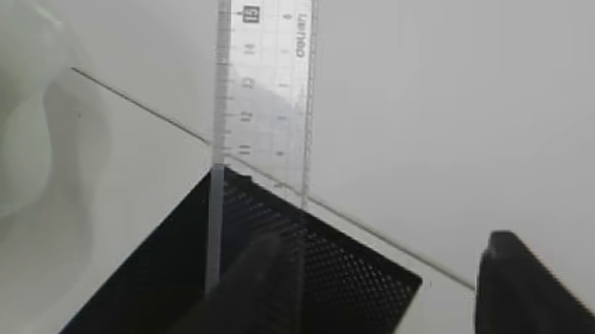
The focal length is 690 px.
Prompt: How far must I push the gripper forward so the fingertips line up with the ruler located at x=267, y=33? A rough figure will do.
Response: 9 cm

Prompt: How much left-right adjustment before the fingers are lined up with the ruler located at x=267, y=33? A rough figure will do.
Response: left: 3 cm

